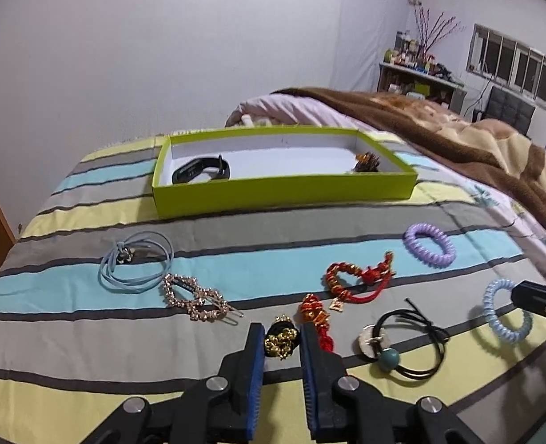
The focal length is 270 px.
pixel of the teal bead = (389, 358)
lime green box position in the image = (284, 191)
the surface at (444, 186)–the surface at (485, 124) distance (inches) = 25.2
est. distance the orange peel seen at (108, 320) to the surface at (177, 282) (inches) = not in view
